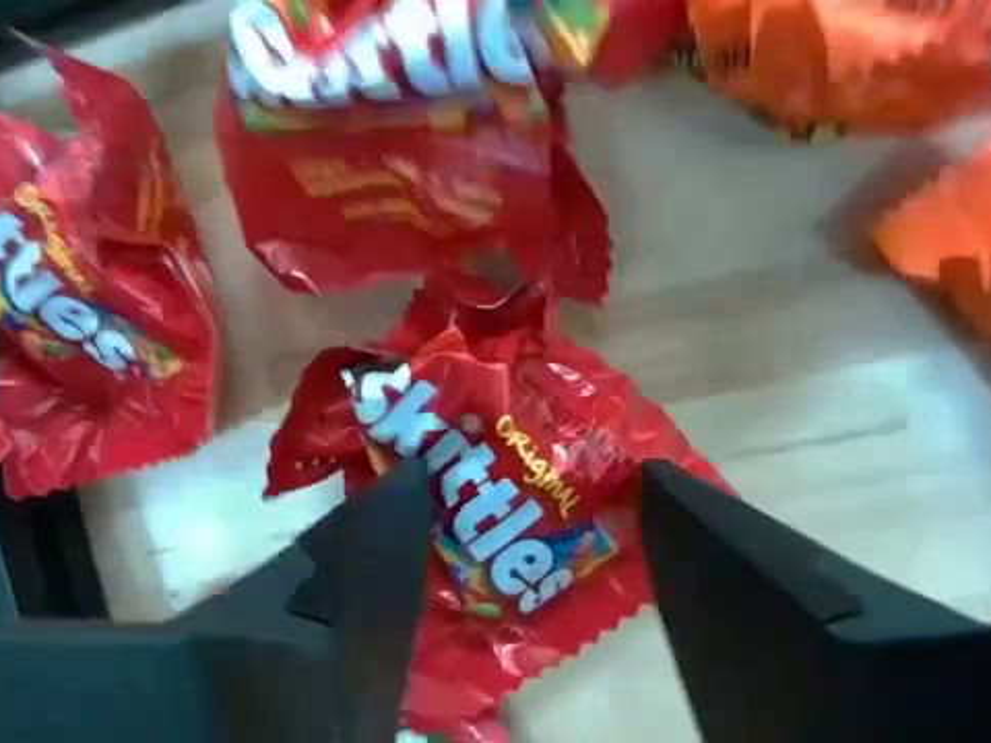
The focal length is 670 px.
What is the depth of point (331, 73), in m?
0.087
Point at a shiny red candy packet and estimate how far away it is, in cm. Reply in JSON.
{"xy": [60, 209], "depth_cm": 10.7}
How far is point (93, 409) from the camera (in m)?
0.128
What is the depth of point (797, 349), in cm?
11.4
